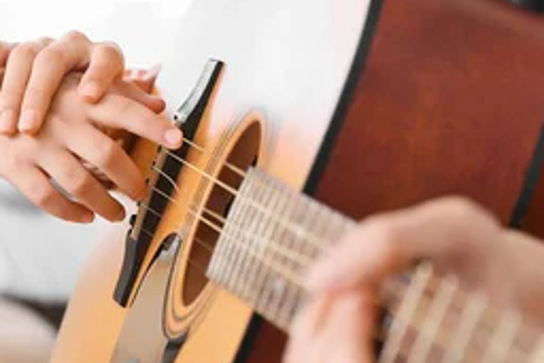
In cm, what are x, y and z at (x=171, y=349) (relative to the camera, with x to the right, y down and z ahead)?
(-6, 10, 75)

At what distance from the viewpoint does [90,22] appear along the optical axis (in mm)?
2679

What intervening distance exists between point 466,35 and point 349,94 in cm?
8

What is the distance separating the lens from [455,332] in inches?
19.1

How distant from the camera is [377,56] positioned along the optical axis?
0.66 m

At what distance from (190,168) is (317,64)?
159mm

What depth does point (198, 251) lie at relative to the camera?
0.77 meters

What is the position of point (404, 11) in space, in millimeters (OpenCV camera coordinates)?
(69, -89, 668)

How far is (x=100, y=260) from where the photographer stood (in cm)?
106

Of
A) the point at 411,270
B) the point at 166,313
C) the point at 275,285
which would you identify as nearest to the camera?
the point at 411,270

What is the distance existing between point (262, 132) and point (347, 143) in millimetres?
107

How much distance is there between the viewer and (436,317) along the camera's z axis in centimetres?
49

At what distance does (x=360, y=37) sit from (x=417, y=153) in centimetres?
7

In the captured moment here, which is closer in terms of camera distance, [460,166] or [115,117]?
[460,166]

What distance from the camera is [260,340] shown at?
65 cm

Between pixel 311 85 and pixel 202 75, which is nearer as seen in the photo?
pixel 311 85

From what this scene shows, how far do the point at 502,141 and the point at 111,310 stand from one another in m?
0.38

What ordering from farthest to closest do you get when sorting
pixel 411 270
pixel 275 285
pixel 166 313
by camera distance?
pixel 166 313
pixel 275 285
pixel 411 270

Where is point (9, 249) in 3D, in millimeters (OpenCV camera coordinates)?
(-534, 139, 2604)

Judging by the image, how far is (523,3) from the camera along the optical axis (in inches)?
34.6

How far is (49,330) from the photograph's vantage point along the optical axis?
2.50 m

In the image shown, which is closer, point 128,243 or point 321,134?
point 321,134

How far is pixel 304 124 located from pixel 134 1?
6.74 feet
